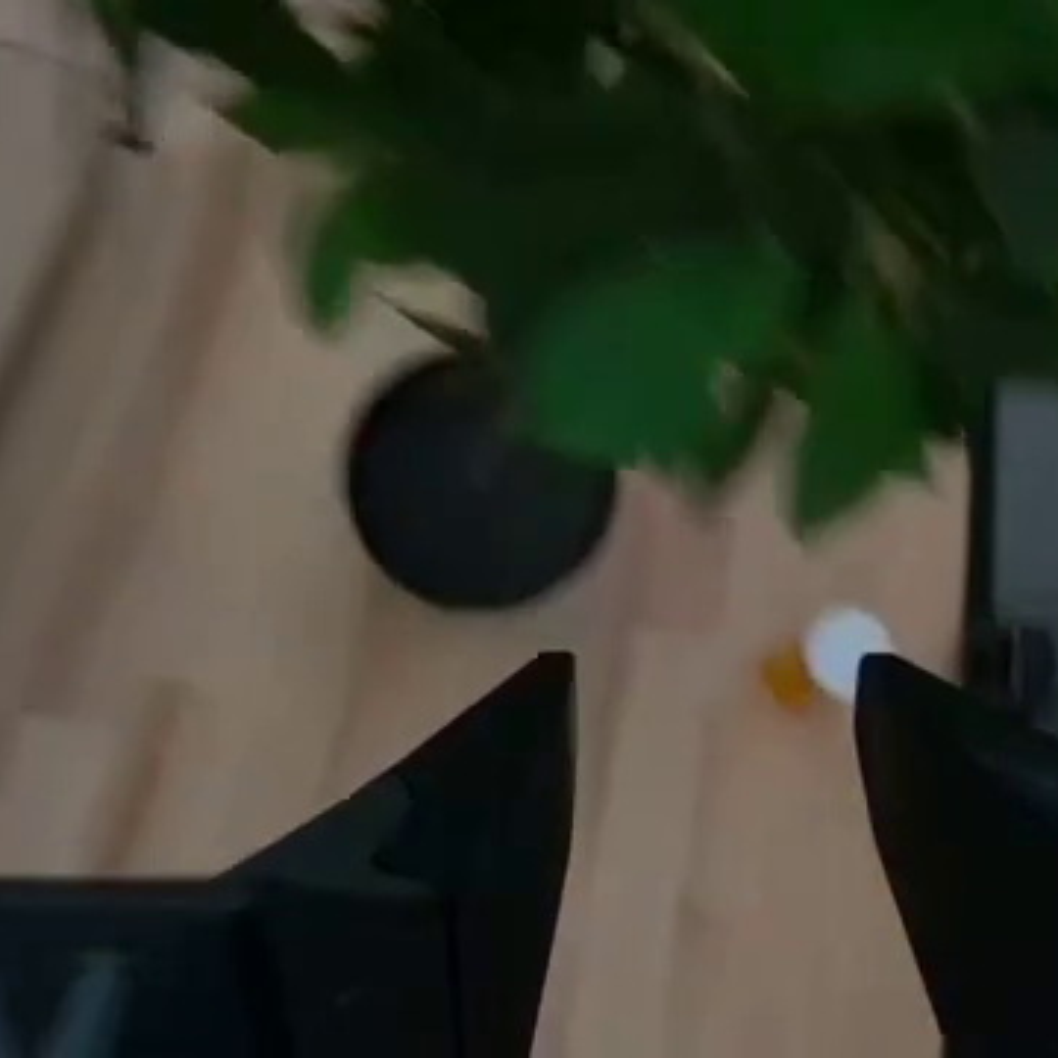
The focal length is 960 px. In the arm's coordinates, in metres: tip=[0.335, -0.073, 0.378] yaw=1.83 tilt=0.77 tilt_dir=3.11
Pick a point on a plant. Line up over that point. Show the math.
Plant: pixel (812, 201)
Spot straight below the gripper: (445, 870)
Error right in the image ≈ 0.014 m
Error up in the image ≈ 0.072 m
Image right, in the arm's axes = (cos(yaw), sin(yaw)) = (cos(1.83), sin(1.83)) = (-0.256, 0.967)
Image up, in the arm's axes = (-sin(yaw), cos(yaw)) = (-0.967, -0.256)
Move = error right * image right + error up * image up = 0.014 * (-0.256, 0.967) + 0.072 * (-0.967, -0.256) = (-0.073, -0.005) m
Target = tip + move = (0.335, -0.073) + (-0.073, -0.005) = (0.262, -0.078) m
Length of the move = sqrt((-0.073)^2 + (-0.005)^2) = 0.073 m
Lined up before moving (within 0.02 m)? 0.073 >= 0.02, so no
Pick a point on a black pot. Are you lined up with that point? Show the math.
Black pot: pixel (477, 512)
Spot straight below the gripper: (445, 870)
Error right in the image ≈ -0.004 m
Error up in the image ≈ 0.146 m
Image right, in the arm's axes = (cos(yaw), sin(yaw)) = (cos(1.83), sin(1.83)) = (-0.256, 0.967)
Image up, in the arm's axes = (-sin(yaw), cos(yaw)) = (-0.967, -0.256)
Move = error right * image right + error up * image up = -0.004 * (-0.256, 0.967) + 0.146 * (-0.967, -0.256) = (-0.140, -0.041) m
Target = tip + move = (0.335, -0.073) + (-0.140, -0.041) = (0.195, -0.114) m
Length of the move = sqrt((-0.140)^2 + (-0.041)^2) = 0.146 m
Lined up (within 0.02 m)? 0.146 >= 0.02, so no
